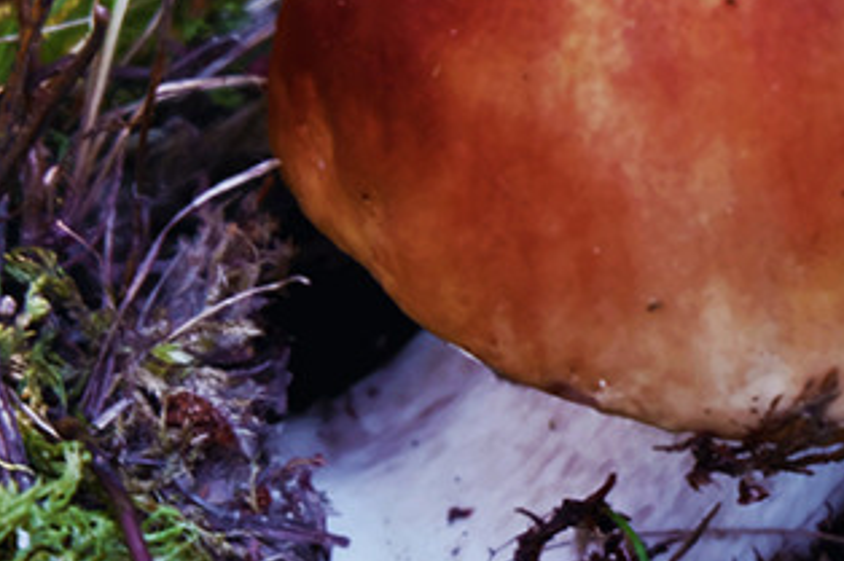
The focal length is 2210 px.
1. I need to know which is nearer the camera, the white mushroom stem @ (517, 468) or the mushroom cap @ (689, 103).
mushroom cap
